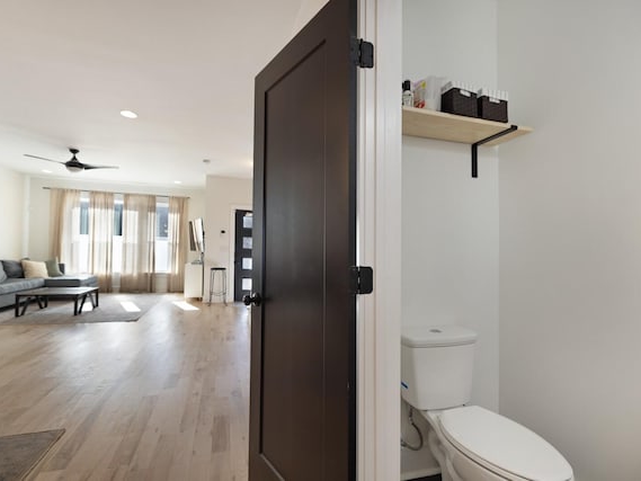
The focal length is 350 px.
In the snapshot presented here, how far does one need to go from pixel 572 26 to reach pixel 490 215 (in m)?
0.89

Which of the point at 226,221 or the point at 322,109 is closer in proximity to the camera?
the point at 322,109

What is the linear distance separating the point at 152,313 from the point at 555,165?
19.5 ft

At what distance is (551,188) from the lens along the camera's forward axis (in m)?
1.63

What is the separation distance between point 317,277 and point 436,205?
0.88m

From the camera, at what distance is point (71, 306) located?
6.19 m

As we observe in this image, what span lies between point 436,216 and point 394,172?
74 centimetres

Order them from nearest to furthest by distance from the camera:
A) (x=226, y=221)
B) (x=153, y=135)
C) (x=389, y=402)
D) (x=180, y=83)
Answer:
(x=389, y=402) < (x=180, y=83) < (x=153, y=135) < (x=226, y=221)

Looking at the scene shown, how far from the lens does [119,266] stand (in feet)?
27.0

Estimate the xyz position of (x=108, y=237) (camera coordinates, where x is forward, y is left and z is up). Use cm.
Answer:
(812, 492, 8)

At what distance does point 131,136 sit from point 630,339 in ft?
18.1

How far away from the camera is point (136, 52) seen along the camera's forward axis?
9.05ft

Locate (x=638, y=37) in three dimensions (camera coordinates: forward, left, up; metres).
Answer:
(1.31, -1.18, 0.75)

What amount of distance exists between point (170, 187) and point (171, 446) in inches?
306

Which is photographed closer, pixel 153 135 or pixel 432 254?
pixel 432 254

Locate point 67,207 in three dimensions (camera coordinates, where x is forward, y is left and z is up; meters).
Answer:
(7.85, 5.69, 0.74)

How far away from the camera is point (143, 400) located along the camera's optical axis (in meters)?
2.49

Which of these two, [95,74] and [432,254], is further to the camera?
[95,74]

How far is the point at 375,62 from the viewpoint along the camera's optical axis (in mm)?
1088

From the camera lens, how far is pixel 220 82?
3286mm

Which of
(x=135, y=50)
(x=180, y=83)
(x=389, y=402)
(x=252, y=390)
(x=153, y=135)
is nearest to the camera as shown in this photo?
(x=389, y=402)

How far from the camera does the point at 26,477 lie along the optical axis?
163cm

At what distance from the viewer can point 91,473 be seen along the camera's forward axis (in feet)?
5.50
